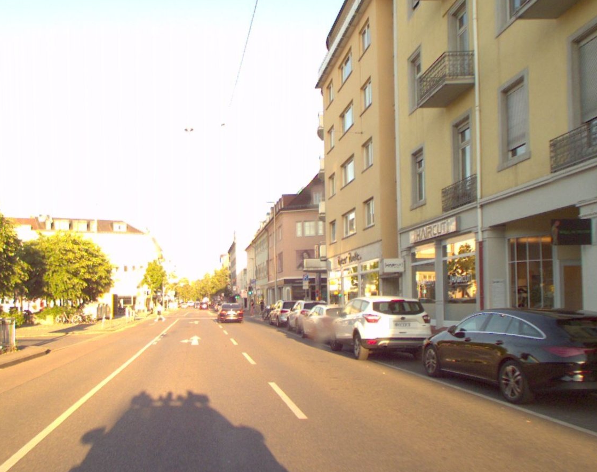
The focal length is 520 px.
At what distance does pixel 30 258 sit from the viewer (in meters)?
34.4

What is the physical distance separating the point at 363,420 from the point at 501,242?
41.7 feet

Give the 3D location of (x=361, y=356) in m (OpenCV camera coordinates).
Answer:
(1.54, 3.10, 13.75)

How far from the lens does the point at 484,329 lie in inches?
365

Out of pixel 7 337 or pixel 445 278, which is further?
pixel 445 278

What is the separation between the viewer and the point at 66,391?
826cm

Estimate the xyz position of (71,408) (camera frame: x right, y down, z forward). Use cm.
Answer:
(-331, 246, 683)

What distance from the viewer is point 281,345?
17.7 m

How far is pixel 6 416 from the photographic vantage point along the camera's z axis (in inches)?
248

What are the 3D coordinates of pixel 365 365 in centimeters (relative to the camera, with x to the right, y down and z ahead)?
(147, 303, 1239)

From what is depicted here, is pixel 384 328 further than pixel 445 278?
No

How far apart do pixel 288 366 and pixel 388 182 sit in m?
17.2

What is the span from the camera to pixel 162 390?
335 inches

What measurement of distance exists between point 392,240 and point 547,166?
12264 millimetres

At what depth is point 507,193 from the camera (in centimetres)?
1689

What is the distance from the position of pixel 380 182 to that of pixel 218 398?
69.1 feet

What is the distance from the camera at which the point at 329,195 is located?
37785mm

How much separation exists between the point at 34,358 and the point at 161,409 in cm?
991

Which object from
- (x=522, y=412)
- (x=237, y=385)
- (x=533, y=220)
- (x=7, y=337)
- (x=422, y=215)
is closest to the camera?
(x=522, y=412)

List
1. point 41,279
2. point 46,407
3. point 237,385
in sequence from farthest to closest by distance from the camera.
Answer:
point 41,279
point 237,385
point 46,407

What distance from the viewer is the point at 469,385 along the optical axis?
9.66m

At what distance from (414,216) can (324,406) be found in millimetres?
17063

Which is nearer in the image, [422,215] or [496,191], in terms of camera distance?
[496,191]
